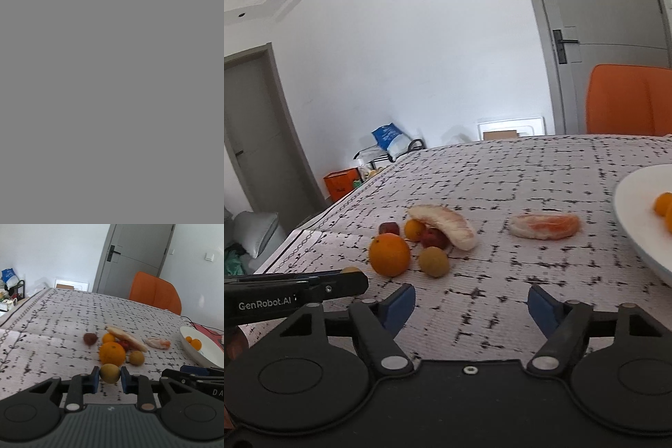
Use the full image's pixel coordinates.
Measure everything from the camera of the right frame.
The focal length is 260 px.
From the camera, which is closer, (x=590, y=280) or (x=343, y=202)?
(x=590, y=280)

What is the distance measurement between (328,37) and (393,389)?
103.67 inches

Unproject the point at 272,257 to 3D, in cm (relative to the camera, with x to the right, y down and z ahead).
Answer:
(-29.2, 5.2, 35.2)

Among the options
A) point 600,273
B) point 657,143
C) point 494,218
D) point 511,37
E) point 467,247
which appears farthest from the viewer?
point 511,37

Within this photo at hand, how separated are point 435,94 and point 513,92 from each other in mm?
573

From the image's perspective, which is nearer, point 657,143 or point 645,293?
point 645,293

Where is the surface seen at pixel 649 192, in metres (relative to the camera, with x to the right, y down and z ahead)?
(0.198, -0.032, 0.197)

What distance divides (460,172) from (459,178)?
0.094ft

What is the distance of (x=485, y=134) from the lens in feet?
5.630

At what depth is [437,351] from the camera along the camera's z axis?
0.156 m

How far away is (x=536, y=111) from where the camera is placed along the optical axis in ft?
4.937

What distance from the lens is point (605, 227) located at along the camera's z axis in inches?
8.17

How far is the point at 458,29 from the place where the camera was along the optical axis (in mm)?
1376

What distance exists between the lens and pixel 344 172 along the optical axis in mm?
2349

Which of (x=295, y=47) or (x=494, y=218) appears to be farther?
(x=295, y=47)

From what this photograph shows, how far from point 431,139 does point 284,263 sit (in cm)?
178.9

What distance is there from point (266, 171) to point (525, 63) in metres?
2.466

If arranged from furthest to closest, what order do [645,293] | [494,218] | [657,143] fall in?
[657,143] → [494,218] → [645,293]

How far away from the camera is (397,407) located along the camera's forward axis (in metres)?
0.042

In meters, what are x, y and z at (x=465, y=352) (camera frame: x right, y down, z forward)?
(0.010, 0.082, 0.151)

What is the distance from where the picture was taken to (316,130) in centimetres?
235.0

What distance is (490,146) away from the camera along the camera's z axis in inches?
19.63

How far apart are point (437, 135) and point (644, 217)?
186.9 centimetres
